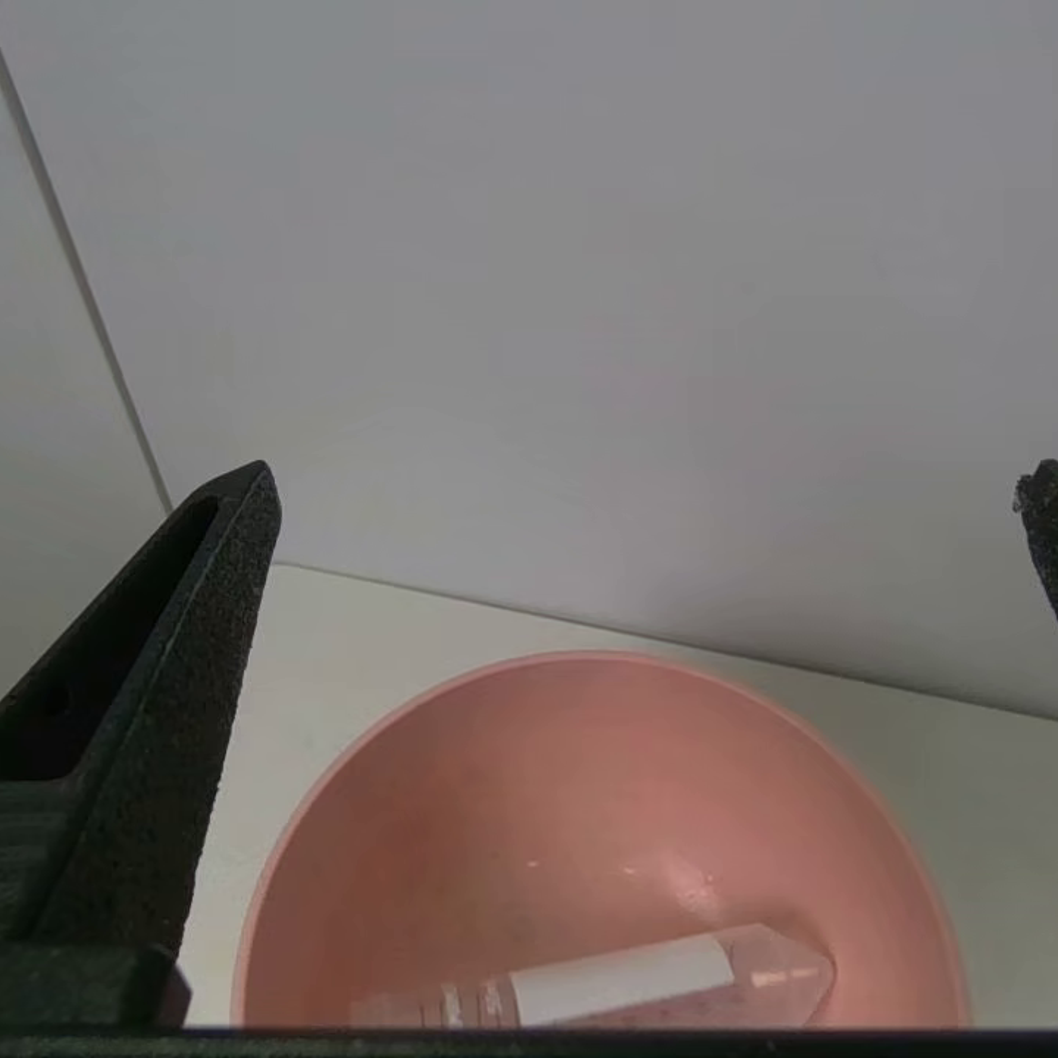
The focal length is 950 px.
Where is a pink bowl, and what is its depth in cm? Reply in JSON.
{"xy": [591, 805], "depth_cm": 26.7}
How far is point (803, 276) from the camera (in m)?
0.233
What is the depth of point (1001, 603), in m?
0.299
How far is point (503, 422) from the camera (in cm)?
28.8
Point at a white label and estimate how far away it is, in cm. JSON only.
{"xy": [676, 967], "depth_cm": 22.9}
